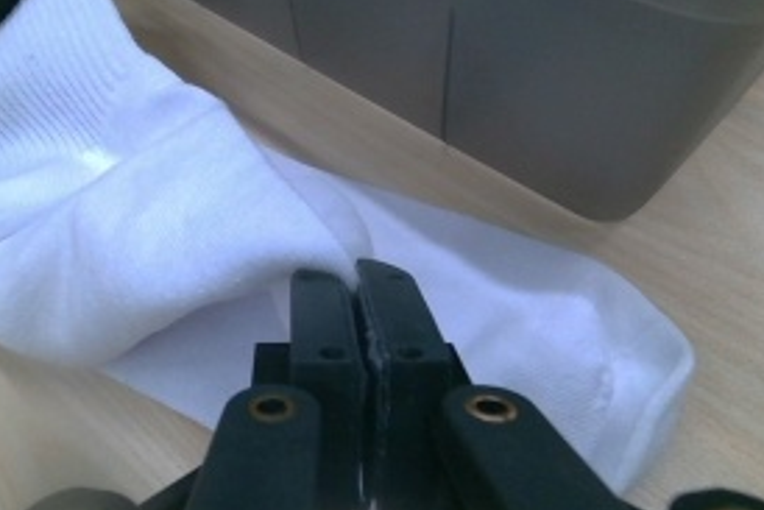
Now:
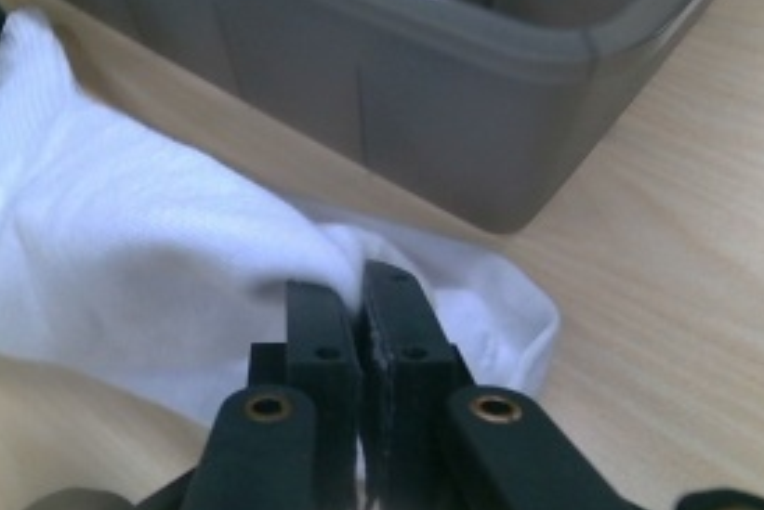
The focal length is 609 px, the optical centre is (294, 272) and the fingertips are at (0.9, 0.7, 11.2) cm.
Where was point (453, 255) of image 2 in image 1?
[523, 252]
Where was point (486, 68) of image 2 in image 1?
[636, 6]
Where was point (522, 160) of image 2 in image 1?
[655, 129]
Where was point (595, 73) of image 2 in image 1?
out of view
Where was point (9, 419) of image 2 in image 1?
[29, 415]
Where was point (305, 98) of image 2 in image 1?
[378, 55]
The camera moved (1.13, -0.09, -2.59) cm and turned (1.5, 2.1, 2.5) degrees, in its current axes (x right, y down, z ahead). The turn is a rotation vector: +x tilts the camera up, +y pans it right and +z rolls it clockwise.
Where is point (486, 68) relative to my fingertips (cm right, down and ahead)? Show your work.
Same point in image 1: (636, 6)
Lens distortion: small
Corrected for the turn = (636, 6) rotated by (-1.5, -2.1, -2.5) degrees = (593, 16)
Shift in x = 593 - 486 = 107 px
Pixels from centre = 593 - 294 = 299 px
Depth = (focal length * move right - pixels from centre * move ahead) / shift = (609 * 1.13 - 299 * (-2.59)) / 107 = (688.17 - (-774.41)) / 107 = 1462.58 / 107 = 13.7 cm
Right of the camera = (x - centre x) * depth / focal length = (486 - 294) * 13.7 / 609 = 4.3 cm
Down from the camera = (y - centre y) * depth / focal length = (68 - 272) * 13.7 / 609 = -4.6 cm
Offset = (right, down, depth) - fingertips = (4.3, -4.6, 13.7) - (0.9, 0.7, 11.2) = (3.4, -5.3, 2.5) cm
Between the fingers? no
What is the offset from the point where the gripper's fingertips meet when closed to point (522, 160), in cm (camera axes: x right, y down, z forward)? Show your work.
Same point in image 1: (655, 129)
Lens distortion: small
Corrected for the turn = (655, 129) rotated by (-1.5, -2.1, -2.5) degrees = (617, 134)
Shift in x = 617 - 522 = 95 px
Pixels from centre = 617 - 294 = 323 px
Depth = (focal length * move right - pixels from centre * move ahead) / shift = (609 * 1.13 - 323 * (-2.59)) / 95 = (688.17 - (-836.57)) / 95 = 1524.74 / 95 = 16.0 cm
Right of the camera = (x - centre x) * depth / focal length = (522 - 294) * 16.0 / 609 = 6.0 cm
Down from the camera = (y - centre y) * depth / focal length = (160 - 272) * 16.0 / 609 = -2.9 cm
Offset = (right, down, depth) - fingertips = (6.0, -2.9, 16.0) - (0.9, 0.7, 11.2) = (5.1, -3.6, 4.8) cm
Between the fingers? no
